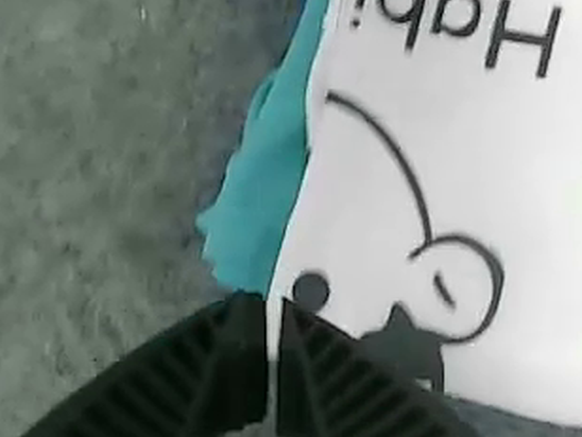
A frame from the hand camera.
Prompt: Is pixel (x=267, y=231) located more distant from the camera compared to pixel (x=57, y=114)?
(A) Yes (B) No
Response: (B)

Prompt: Is pixel (x=102, y=239) located more distant from the camera compared to pixel (x=267, y=256)?
(A) No (B) Yes
Response: (B)

Prompt: Is pixel (x=530, y=411) located more distant from the camera compared to pixel (x=201, y=347)?
(A) No (B) Yes
Response: (B)

Prompt: Measure pixel (x=341, y=224) to pixel (x=102, y=239), straight line.
(A) 94 mm (B) 192 mm
Response: (A)

Prompt: How far is pixel (x=201, y=347) located from pixel (x=267, y=231)?
(A) 55 mm (B) 498 mm (C) 239 mm (D) 115 mm
Response: (D)

Prompt: Distance, pixel (x=267, y=256) to pixel (x=530, y=411)?
(A) 27 mm (B) 79 mm (C) 47 mm
Response: (B)

